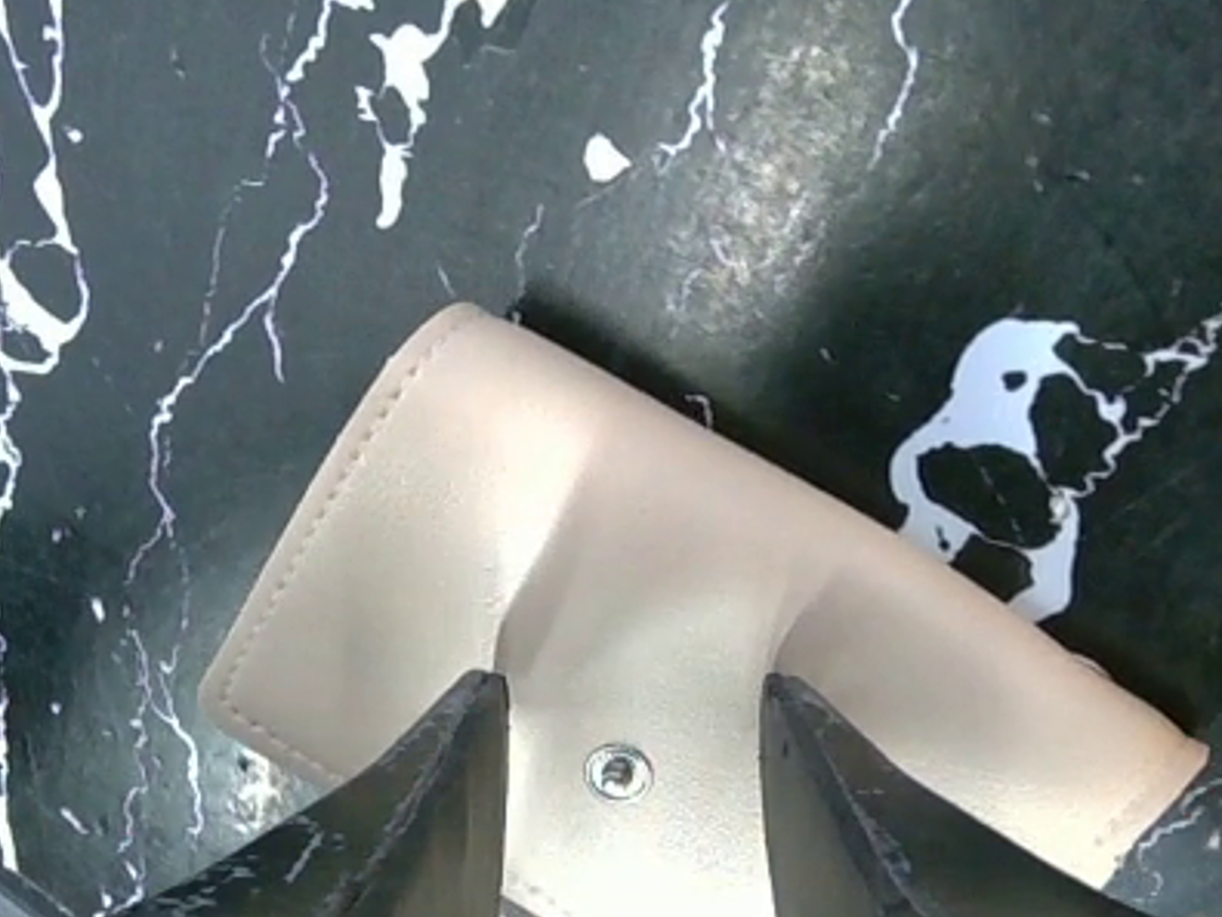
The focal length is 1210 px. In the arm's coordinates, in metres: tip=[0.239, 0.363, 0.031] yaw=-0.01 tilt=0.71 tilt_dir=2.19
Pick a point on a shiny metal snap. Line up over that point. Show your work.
Shiny metal snap: pixel (618, 770)
Where the gripper would land: (656, 696)
Error right in the image ≈ -0.005 m
Error up in the image ≈ -0.010 m
Image right, in the arm's axes = (cos(yaw), sin(yaw)) = (cos(-0.01), sin(-0.01)) = (1.000, -0.010)
Image up, in the arm's axes = (-sin(yaw), cos(yaw)) = (0.010, 1.000)
Move = error right × image right + error up × image up = -0.005 × (1.000, -0.010) + (-0.010) × (0.010, 1.000) = (-0.005, -0.010) m
New position = tip + move = (0.239, 0.363) + (-0.005, -0.010) = (0.234, 0.353) m
Length of the move = √((-0.005)² + (-0.010)²) = 0.011 m
Lined up already (within 0.02 m)? 0.011 < 0.02, so yes
